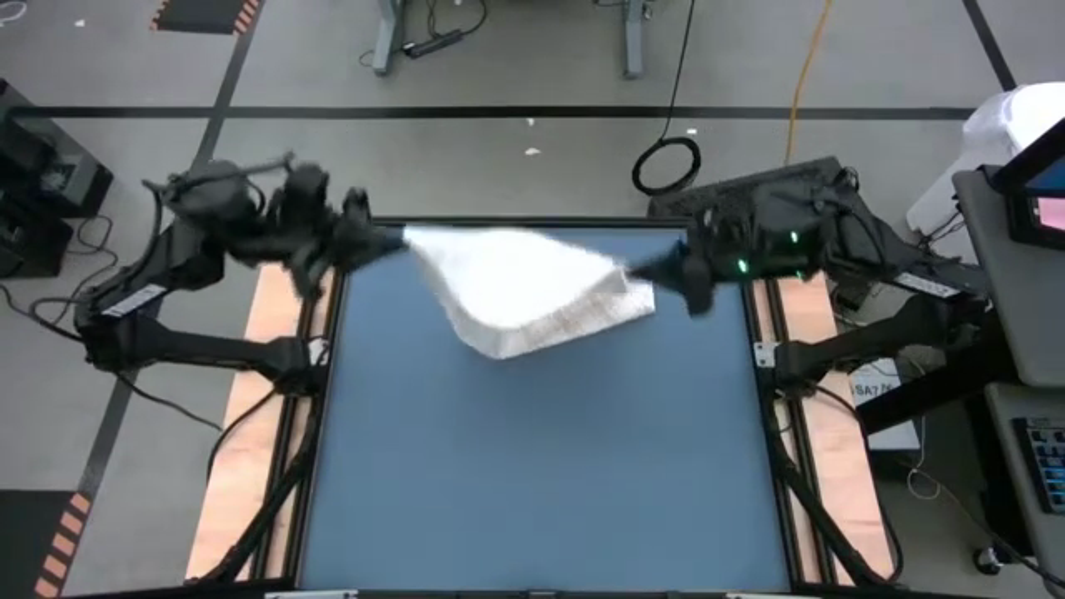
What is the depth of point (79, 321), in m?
0.639
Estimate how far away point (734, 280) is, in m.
0.607
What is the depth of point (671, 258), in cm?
61.7
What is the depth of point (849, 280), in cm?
55.9
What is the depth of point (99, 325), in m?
0.648
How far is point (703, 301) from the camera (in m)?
0.554
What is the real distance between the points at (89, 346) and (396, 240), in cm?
43.9
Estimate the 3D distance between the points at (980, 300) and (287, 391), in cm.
103.2
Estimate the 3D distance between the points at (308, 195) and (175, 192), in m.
0.123
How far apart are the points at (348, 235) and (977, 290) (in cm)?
71.7
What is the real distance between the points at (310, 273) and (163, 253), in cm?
20.7
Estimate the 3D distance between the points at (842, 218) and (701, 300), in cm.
18.3
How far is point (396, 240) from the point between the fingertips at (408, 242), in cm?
1.4
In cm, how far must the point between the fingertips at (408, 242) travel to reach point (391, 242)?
1.9
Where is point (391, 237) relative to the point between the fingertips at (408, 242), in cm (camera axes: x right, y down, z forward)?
-1.7, -0.5, -0.7
